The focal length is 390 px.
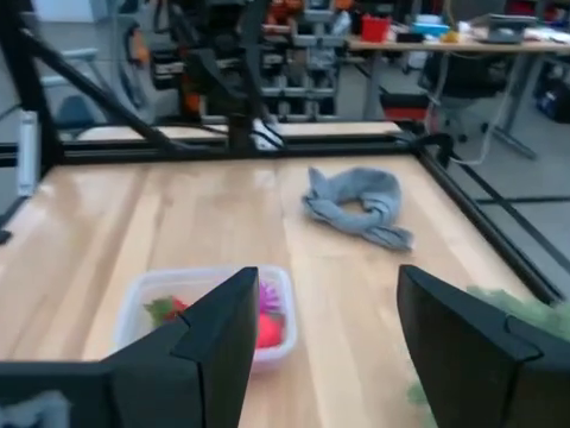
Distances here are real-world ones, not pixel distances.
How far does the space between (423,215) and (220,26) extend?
414 mm

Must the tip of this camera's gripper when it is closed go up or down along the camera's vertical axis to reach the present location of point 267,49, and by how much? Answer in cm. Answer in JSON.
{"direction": "up", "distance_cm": 24.6}

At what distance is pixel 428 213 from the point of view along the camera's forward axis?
2.074 feet

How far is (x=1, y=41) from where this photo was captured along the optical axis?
0.61 m

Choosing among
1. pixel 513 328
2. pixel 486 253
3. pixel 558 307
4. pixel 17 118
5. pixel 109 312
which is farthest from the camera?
pixel 17 118

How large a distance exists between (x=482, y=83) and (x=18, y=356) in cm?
327.0

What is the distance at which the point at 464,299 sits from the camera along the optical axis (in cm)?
8.1

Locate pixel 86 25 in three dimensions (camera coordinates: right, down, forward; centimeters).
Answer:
(-246.6, -233.4, 478.2)

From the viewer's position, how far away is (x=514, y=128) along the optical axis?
3.26 metres

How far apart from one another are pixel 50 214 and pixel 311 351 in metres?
0.47

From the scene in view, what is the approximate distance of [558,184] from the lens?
247.0 cm

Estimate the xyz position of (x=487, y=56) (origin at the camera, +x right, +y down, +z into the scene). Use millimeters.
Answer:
(1489, -1156, 2787)

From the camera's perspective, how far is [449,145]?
2.678 ft

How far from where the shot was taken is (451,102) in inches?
116.10

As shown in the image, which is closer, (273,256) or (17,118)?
(273,256)

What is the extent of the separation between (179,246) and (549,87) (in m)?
4.14

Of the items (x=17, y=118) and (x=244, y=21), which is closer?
(x=244, y=21)

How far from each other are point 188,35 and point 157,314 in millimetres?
333

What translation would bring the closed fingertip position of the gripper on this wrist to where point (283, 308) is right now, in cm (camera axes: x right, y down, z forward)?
(-1.4, 7.8, 28.8)

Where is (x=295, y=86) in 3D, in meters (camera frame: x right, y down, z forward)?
(0.066, -0.812, 2.449)

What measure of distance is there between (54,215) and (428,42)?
7.816 feet

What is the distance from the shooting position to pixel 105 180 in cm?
70.1

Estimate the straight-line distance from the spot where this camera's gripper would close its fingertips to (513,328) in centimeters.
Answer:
5.1

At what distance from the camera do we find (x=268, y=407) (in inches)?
14.03

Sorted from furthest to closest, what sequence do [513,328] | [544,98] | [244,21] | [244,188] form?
[544,98] → [244,188] → [244,21] → [513,328]

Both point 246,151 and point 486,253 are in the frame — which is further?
point 246,151

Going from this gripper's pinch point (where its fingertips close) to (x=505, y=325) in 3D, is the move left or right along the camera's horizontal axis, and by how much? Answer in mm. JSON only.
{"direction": "right", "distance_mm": 28}
